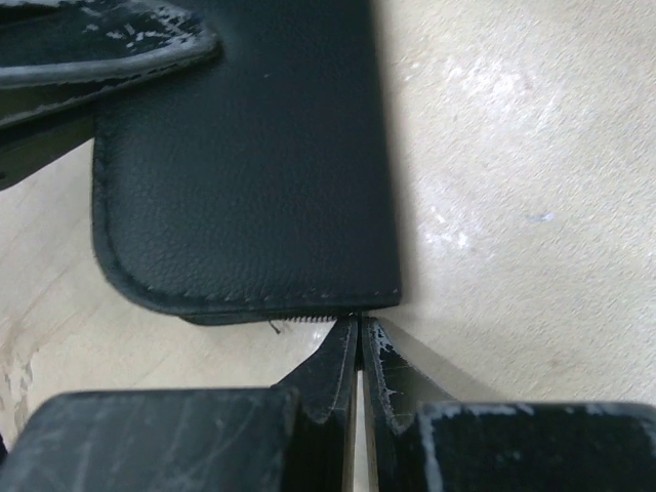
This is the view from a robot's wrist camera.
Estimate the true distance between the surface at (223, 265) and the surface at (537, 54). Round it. A string stretched from the surface at (223, 265) to the surface at (537, 54) would measure 0.12 m.
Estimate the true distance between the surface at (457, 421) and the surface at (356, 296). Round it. A string stretched from the surface at (457, 421) to the surface at (356, 296) would measure 0.11 m.
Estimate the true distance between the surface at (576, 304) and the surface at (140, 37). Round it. A string stretched from the surface at (576, 304) to the surface at (140, 37) would measure 0.15 m.
